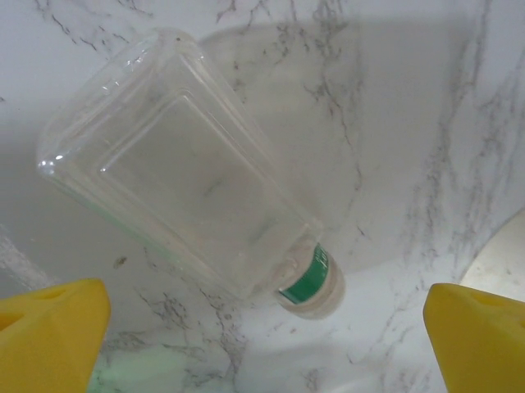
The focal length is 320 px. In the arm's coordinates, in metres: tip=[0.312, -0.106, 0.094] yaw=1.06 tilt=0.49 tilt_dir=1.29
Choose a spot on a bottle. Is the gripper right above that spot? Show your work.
Bottle: at (198, 145)
Spot straight below the gripper: (191, 197)
Offset right in the image ~ 0.006 m
Offset up in the image ~ 0.025 m
Image right, in the arm's axes = (cos(yaw), sin(yaw)) = (cos(1.06), sin(1.06)) = (0.489, 0.872)
Image up, in the arm's axes = (-sin(yaw), cos(yaw)) = (-0.872, 0.489)
Move = offset right * image right + offset up * image up = 0.006 * (0.489, 0.872) + 0.025 * (-0.872, 0.489) = (-0.019, 0.017) m
Goal = tip + move = (0.312, -0.106) + (-0.019, 0.017) = (0.293, -0.089) m
Distance to move = sqrt((-0.019)**2 + 0.017**2) = 0.025 m
Lined up (within 0.02 m)? 0.025 >= 0.02, so no
